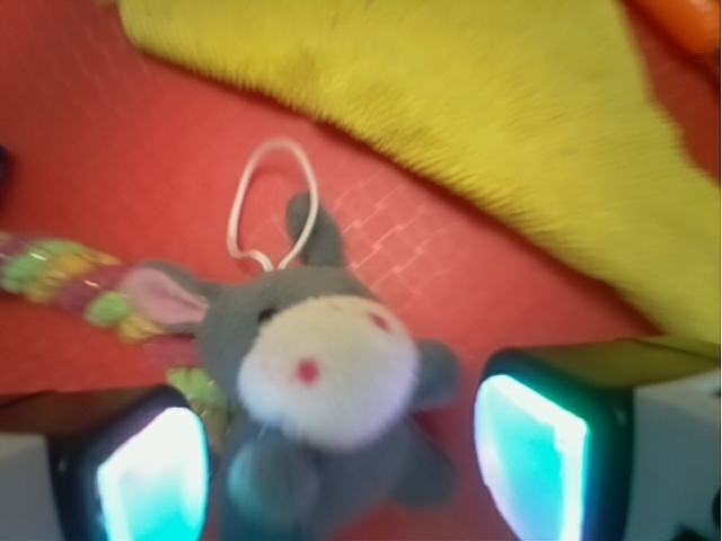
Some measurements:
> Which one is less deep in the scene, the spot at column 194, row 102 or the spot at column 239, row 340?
The spot at column 239, row 340.
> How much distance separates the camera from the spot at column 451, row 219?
10 centimeters.
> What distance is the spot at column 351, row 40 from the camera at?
10 centimeters.
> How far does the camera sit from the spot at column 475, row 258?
10 centimeters.
